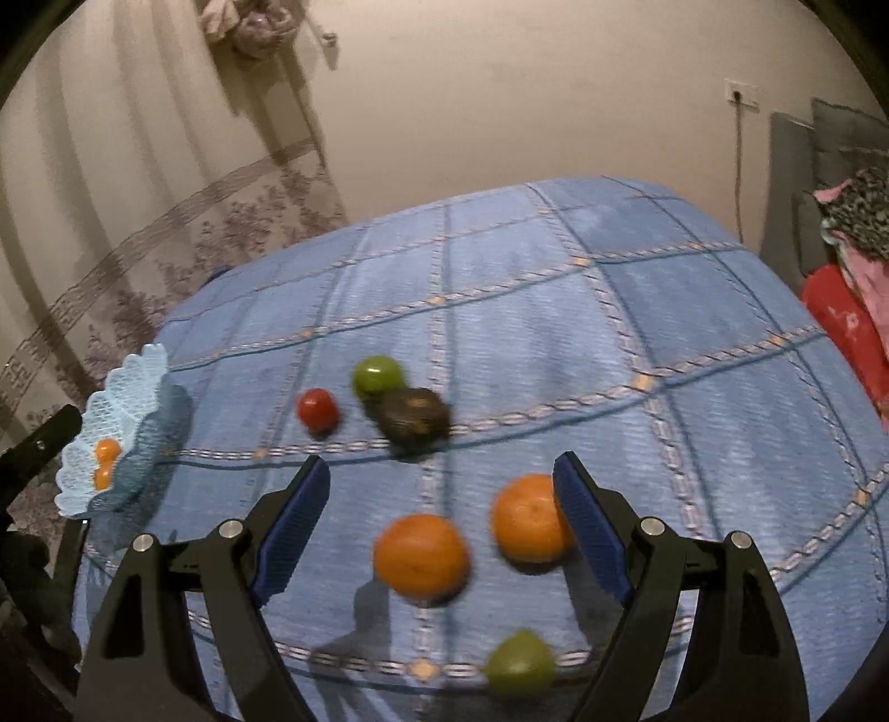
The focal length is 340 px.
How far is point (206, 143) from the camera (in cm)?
51.4
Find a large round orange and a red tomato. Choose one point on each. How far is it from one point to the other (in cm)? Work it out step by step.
Large round orange: pixel (421, 555), depth ~ 11.7 cm
Red tomato: pixel (316, 407), depth ~ 20.6 cm
Gap in the image plane ~ 8.5 cm
Depth gap = 20.6 - 11.7 = 8.9 cm
Total distance = sqrt(gap in the image plane**2 + depth gap**2) = sqrt(8.5**2 + 8.9**2) = 12.3 cm
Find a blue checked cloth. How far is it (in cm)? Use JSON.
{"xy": [597, 319], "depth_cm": 21.6}
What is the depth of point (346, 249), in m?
0.431
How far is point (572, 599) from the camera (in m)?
0.112
